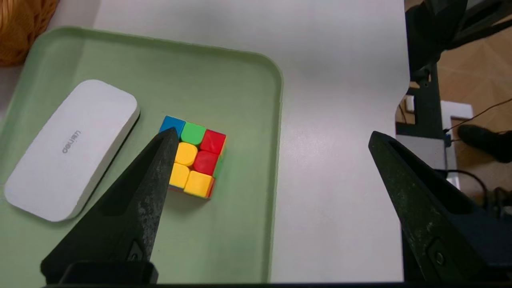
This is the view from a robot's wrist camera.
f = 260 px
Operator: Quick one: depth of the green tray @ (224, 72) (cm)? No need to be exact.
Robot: 30 cm
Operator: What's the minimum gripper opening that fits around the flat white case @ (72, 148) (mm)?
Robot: 65 mm
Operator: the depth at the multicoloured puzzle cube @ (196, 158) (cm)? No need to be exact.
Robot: 21 cm
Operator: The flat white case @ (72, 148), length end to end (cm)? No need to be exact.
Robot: 13 cm
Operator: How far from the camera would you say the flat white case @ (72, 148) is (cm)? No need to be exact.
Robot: 22 cm
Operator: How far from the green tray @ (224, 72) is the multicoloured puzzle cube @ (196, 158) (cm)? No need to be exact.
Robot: 13 cm
